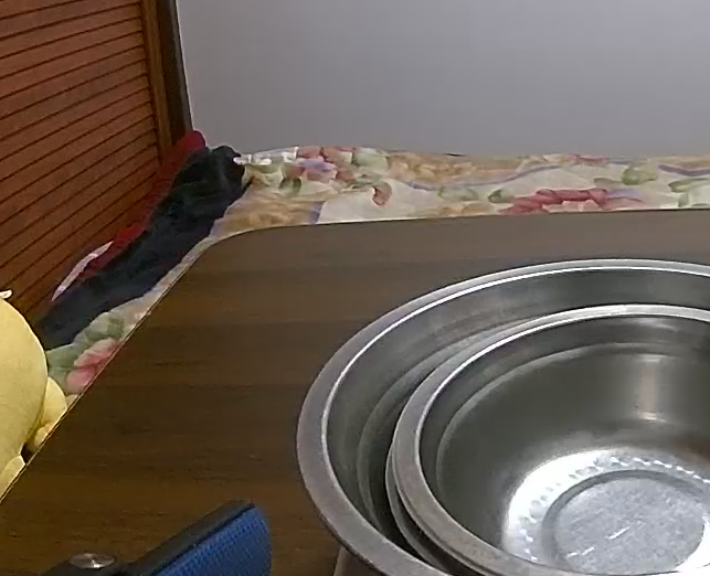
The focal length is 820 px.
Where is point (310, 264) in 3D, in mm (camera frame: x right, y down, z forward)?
(-28, -15, 511)

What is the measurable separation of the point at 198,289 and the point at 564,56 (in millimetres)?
1810

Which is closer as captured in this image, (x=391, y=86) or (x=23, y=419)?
(x=23, y=419)

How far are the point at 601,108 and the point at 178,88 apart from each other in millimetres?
1215

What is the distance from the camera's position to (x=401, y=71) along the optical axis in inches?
86.28

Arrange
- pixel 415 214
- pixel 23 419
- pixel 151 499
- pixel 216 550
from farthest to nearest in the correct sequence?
pixel 415 214 > pixel 23 419 > pixel 151 499 > pixel 216 550

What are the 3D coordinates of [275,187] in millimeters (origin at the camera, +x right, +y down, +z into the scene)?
(-138, -170, 1395)

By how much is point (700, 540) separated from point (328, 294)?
289 mm

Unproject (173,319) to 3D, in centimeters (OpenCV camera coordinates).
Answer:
(-10.5, 1.7, 46.6)

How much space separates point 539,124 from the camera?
216.7cm

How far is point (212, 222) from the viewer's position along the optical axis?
4.157 ft

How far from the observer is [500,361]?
0.249 m

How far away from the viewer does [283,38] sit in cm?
222.8

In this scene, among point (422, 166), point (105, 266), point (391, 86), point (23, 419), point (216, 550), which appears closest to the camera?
point (216, 550)

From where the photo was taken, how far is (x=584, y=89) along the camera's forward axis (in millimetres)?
2099

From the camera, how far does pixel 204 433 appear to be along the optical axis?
0.351 meters

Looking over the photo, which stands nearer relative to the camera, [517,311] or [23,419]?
[517,311]

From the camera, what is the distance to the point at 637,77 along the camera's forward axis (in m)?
2.052

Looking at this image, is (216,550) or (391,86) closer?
(216,550)

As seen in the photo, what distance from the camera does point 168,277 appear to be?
1.073 meters

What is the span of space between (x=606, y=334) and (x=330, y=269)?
266 mm

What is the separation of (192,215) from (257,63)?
112.5 cm

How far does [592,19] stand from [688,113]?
36.9 centimetres
